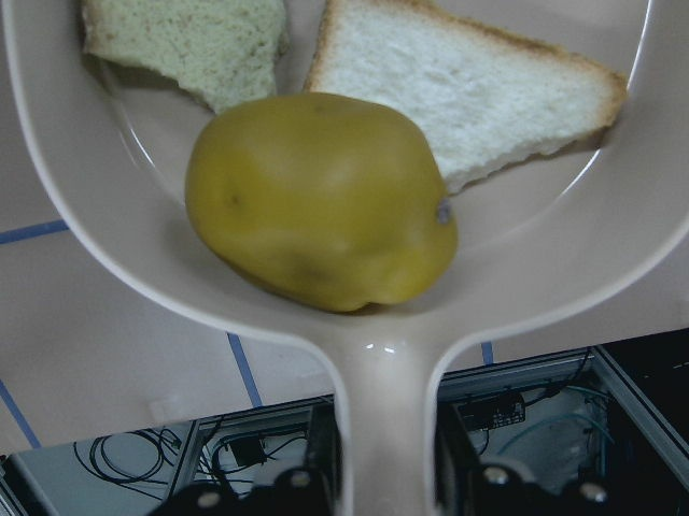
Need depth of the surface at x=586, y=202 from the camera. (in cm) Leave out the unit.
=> 17.8
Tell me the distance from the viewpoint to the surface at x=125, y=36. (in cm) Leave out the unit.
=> 17.3
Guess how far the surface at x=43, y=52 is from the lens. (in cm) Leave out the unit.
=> 15.3
